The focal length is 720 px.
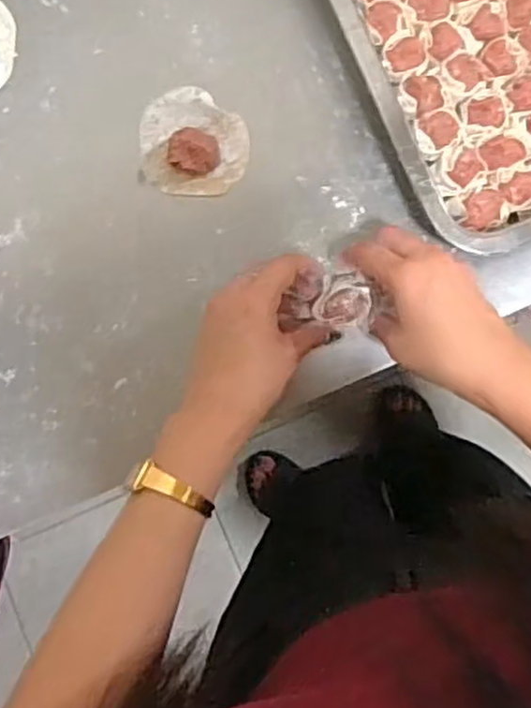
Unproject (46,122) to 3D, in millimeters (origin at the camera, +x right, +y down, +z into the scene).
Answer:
(-167, -177, 521)

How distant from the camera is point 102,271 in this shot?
51.6cm

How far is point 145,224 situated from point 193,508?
21.3cm

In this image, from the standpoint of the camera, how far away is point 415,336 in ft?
1.370

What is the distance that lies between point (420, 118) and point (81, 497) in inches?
13.98

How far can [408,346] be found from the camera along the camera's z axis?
16.70 inches

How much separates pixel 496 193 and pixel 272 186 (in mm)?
156

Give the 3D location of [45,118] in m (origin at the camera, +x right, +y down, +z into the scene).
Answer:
(-0.168, -0.180, 0.520)

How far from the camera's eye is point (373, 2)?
1.598ft

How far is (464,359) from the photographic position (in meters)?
0.404

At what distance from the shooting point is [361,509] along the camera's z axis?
3.882 ft

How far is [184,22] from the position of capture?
51.8cm

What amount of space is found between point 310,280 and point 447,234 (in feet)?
0.324

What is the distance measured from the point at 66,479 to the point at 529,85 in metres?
0.424

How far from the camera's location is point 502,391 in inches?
15.51

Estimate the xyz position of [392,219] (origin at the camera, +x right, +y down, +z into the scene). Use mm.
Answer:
(92, -100, 518)

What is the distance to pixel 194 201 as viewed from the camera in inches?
20.28

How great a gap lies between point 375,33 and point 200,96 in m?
0.134
